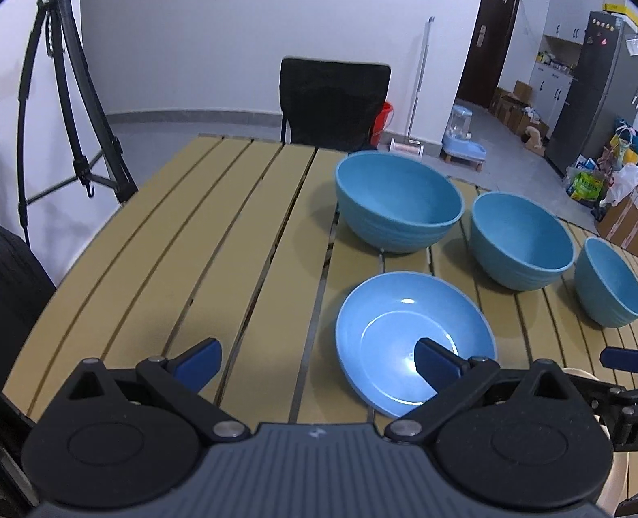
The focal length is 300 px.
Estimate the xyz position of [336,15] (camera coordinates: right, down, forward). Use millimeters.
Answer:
(92, -1279, 1197)

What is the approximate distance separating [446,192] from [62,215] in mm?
995

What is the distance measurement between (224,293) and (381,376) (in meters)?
0.161

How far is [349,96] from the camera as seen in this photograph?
2.745 ft

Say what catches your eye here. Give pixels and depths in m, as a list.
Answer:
- slatted tan table [223,248]: 0.317 m
- black chair [335,102]: 0.838 m
- shallow light-blue plate [405,341]: 0.254 m

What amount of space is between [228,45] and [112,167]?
1.457m

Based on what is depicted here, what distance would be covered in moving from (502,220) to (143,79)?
7.374 feet

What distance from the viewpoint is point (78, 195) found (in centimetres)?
72.8

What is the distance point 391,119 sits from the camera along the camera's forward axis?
1586 mm

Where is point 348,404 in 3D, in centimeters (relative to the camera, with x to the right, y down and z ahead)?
(2.3, 11.2, 21.4)

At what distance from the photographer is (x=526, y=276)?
0.260 m

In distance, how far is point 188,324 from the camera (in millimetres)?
247

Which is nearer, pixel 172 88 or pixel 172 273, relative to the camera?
pixel 172 273

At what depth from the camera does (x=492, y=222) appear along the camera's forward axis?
351mm

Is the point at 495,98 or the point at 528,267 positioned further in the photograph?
the point at 495,98

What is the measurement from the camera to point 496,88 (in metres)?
2.942

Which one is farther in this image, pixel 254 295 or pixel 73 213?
pixel 73 213

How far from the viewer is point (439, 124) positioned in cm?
153.4
